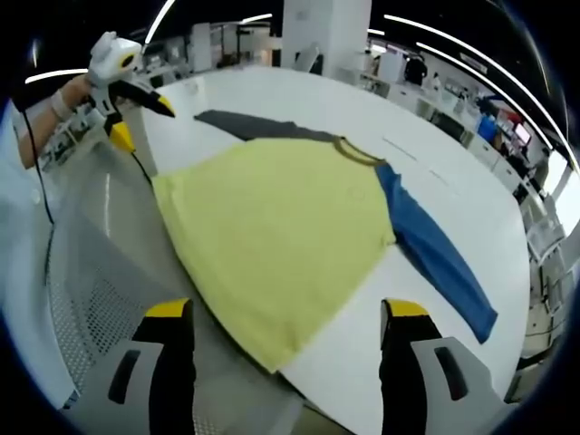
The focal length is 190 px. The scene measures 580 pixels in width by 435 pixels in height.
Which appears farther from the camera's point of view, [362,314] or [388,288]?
[388,288]

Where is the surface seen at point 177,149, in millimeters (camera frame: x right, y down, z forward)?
(-274, -173, 404)

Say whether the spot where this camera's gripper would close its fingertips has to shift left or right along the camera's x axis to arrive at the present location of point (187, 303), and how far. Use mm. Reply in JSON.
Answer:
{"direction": "left", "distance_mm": 69}

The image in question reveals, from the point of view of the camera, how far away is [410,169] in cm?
40.1

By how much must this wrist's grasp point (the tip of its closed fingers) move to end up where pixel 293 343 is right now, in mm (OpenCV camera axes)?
(-4, 79, 47)

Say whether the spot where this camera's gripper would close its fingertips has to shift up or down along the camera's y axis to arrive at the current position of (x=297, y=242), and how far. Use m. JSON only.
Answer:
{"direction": "up", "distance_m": 0.022}

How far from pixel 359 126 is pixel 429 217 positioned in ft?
1.22

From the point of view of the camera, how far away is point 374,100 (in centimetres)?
81.5

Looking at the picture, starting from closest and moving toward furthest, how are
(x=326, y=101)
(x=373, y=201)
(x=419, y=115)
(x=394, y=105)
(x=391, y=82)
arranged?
1. (x=373, y=201)
2. (x=326, y=101)
3. (x=394, y=105)
4. (x=391, y=82)
5. (x=419, y=115)

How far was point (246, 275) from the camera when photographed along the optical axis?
224 millimetres

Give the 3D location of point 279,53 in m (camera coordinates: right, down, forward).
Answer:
(-0.132, -3.043, 2.573)

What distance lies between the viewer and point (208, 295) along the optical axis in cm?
20.3

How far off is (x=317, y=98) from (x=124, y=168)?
749mm

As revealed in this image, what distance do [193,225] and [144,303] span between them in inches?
5.46

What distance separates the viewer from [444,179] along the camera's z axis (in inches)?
15.71

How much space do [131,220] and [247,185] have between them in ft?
0.74

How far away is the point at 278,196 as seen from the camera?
1.016 ft

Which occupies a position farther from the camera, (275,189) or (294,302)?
(275,189)

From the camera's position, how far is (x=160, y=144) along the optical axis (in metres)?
0.42

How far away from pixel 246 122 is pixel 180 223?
1.177ft

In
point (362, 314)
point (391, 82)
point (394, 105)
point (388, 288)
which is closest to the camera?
point (362, 314)

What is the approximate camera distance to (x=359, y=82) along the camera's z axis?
2.36 m

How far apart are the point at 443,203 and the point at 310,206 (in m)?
0.33

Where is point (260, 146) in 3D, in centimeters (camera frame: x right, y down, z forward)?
(-5.8, -15.7, 40.0)

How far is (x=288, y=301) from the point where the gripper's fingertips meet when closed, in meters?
0.09

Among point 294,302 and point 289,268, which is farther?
point 289,268

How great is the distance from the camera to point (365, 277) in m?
0.23
